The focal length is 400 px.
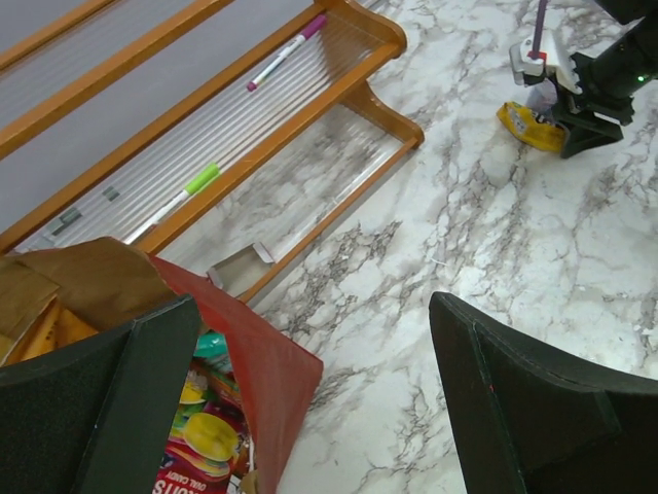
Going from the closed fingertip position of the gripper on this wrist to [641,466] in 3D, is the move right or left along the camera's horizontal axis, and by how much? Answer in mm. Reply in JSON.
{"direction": "right", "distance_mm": 49}

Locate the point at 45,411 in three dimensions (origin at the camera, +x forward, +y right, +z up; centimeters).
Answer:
(6.9, -4.9, -2.7)

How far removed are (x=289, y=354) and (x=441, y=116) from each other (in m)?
0.457

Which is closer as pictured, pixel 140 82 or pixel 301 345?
pixel 301 345

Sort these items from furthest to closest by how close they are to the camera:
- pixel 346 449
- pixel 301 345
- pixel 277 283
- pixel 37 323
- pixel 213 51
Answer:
pixel 213 51
pixel 277 283
pixel 301 345
pixel 346 449
pixel 37 323

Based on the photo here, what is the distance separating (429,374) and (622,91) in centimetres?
38.1

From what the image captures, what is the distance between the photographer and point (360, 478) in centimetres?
41.8

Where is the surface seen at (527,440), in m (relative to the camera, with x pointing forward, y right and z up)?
(0.077, 0.038, -0.036)

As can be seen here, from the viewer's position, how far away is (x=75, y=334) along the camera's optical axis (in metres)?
0.340

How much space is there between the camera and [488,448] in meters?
0.095

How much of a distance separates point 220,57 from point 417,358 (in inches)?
20.61

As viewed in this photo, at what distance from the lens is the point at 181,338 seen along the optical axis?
0.428 feet

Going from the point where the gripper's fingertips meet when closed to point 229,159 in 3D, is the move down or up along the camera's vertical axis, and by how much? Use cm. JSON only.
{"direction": "up", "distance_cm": 11.7}

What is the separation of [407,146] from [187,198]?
0.315 metres

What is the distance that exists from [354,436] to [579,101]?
451mm

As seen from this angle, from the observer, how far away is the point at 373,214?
0.557m

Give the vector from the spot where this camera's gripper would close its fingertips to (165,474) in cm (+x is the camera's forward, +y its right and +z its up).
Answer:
(15.7, -12.2, -15.2)

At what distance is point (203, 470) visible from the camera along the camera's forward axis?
324mm

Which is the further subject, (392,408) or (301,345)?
(301,345)

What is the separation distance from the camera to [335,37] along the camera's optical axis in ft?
1.623

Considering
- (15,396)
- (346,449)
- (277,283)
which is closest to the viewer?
(15,396)

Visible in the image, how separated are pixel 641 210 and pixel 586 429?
586mm

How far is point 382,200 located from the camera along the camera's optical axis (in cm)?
56.5

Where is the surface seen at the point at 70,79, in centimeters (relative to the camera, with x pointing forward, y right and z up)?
(31.2, -20.5, 13.5)

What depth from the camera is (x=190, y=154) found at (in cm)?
43.6

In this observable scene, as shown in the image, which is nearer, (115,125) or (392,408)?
(392,408)

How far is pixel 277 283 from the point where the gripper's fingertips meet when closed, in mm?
386
